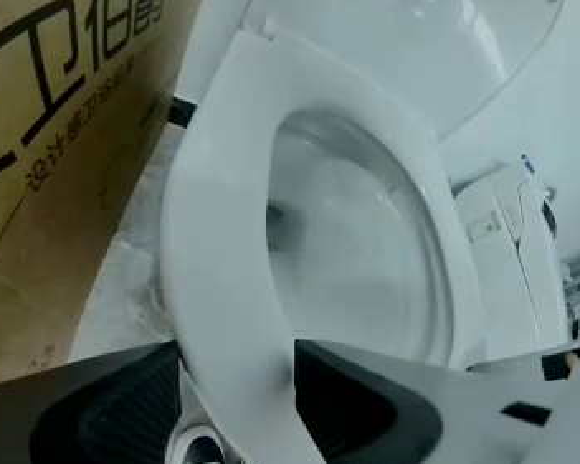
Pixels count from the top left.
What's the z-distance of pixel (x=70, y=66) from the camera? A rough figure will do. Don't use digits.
four inches
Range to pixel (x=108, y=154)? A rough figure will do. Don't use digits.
ten inches
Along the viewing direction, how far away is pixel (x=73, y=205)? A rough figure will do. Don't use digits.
eight inches
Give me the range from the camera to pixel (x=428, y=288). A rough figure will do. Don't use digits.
twelve inches
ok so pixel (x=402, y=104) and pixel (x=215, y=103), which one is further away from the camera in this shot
pixel (x=402, y=104)
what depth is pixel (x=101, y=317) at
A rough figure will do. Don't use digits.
fifteen inches
